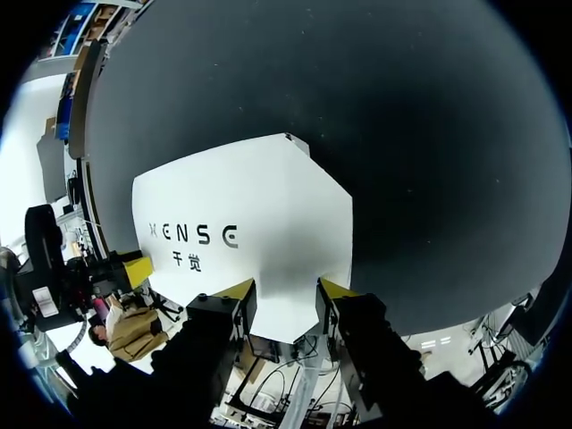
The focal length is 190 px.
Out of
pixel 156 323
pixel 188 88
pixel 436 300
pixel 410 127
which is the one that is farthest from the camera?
pixel 156 323

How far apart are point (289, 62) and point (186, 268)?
0.639 feet

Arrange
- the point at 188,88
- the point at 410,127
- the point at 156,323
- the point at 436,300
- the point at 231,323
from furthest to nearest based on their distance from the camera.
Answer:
the point at 156,323, the point at 188,88, the point at 436,300, the point at 410,127, the point at 231,323

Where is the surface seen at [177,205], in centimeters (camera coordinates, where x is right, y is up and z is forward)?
(-9.1, 0.8, 13.5)

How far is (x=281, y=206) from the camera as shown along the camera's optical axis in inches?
4.11

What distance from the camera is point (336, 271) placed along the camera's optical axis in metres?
0.108

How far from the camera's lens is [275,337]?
0.116 m

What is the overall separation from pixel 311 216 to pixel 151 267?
18.4 centimetres

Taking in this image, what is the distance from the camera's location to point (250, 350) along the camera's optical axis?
1012 mm

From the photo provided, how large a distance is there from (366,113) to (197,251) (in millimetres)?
164

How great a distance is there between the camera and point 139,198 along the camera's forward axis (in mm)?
165

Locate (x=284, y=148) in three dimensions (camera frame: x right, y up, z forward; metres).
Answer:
(-0.002, 0.037, 0.101)

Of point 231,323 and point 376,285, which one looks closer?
point 231,323

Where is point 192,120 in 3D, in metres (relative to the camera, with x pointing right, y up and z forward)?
(-0.101, 0.100, 0.162)

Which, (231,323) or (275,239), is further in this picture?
(275,239)

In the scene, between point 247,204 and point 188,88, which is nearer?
point 247,204

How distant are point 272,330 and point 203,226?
8.9cm

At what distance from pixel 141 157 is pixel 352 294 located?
1.007 ft

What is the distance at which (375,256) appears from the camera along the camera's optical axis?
0.141 meters

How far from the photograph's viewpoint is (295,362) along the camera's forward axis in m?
0.927

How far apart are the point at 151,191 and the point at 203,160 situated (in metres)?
0.085

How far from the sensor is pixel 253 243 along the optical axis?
11.2 cm

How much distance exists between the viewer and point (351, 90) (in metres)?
0.112
